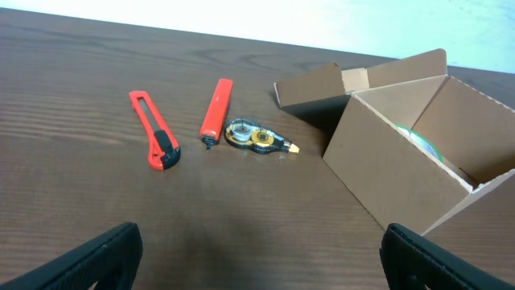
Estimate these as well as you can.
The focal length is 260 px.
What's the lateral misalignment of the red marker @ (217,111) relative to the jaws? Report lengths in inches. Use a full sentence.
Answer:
The lateral offset of the red marker @ (217,111) from the gripper fingertips is 2.0 inches left.
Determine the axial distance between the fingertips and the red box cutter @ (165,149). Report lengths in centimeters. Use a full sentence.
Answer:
The fingertips would draw even with the red box cutter @ (165,149) after a forward move of 18.6 centimeters.
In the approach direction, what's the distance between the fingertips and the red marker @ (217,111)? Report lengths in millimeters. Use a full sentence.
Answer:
The remaining forward travel before the fingers are even with the red marker @ (217,111) is 231 millimeters.
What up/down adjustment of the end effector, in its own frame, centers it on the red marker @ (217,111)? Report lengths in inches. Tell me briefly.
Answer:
It's 1.2 inches down.
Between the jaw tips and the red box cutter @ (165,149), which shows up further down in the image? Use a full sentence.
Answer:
The jaw tips are further down in the image.
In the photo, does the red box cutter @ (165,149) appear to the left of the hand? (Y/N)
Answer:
Y
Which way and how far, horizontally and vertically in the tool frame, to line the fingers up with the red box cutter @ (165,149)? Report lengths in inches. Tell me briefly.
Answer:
Move the gripper 4.1 inches left and 2.3 inches down.
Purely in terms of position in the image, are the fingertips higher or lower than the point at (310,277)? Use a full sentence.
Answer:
In the image, the fingertips appear higher than the point at (310,277).
